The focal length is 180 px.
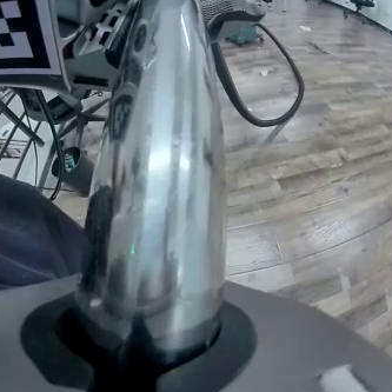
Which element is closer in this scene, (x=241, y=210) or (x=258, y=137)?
(x=241, y=210)

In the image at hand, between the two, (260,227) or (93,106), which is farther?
(93,106)

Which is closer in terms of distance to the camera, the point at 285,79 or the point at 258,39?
the point at 285,79

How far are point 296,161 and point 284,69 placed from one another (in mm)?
1012

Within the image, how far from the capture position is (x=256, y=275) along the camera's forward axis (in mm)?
743

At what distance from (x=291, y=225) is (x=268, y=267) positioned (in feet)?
0.713

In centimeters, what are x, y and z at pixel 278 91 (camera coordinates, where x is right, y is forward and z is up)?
(65.9, 123.2, 76.2)

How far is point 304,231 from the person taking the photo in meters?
0.802

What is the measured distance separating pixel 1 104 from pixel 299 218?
205.5 cm

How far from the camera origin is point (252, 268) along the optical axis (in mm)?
755

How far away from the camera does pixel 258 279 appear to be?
0.735 meters

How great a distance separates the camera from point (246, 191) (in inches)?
35.78

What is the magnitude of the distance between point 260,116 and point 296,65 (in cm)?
89.6

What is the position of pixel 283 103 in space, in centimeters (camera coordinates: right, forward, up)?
(64.2, 116.9, 62.9)

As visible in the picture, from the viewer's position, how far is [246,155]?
3.278ft

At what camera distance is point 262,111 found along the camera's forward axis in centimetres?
114.9

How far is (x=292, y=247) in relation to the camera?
777 mm
